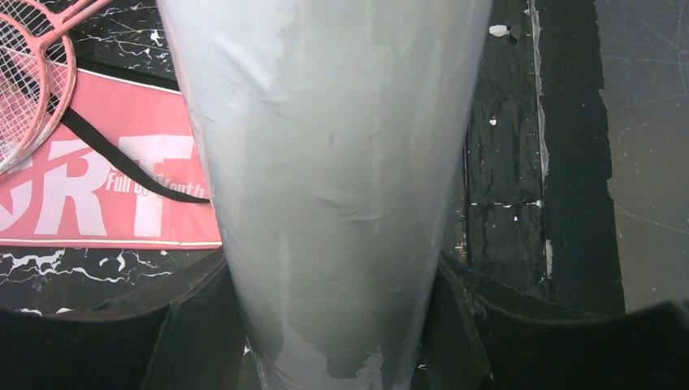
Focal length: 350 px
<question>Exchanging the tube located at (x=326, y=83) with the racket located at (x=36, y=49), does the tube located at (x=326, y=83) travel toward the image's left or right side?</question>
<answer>left</answer>
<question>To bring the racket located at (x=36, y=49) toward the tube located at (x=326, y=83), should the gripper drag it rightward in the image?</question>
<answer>yes</answer>
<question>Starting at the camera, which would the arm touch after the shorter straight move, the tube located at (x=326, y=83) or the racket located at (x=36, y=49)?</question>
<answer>the tube</answer>
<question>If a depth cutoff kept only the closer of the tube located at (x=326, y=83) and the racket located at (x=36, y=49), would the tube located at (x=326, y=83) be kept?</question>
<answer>yes</answer>
